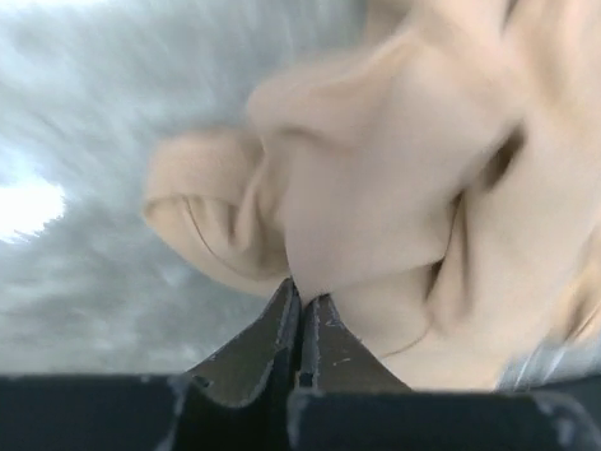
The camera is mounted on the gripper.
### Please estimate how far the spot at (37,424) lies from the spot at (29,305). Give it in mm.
208

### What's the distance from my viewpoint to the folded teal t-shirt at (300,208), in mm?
not in view

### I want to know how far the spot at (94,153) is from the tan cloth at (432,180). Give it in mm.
135

